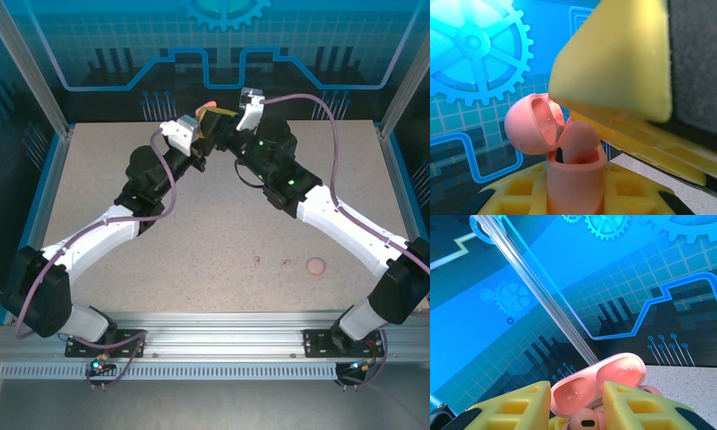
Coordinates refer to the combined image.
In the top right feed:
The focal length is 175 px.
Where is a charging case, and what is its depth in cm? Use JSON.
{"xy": [573, 188], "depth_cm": 5.7}
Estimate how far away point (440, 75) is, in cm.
36.6
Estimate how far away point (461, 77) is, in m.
0.388
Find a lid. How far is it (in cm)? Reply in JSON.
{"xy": [531, 123], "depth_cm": 5.6}
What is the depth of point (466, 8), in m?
0.374
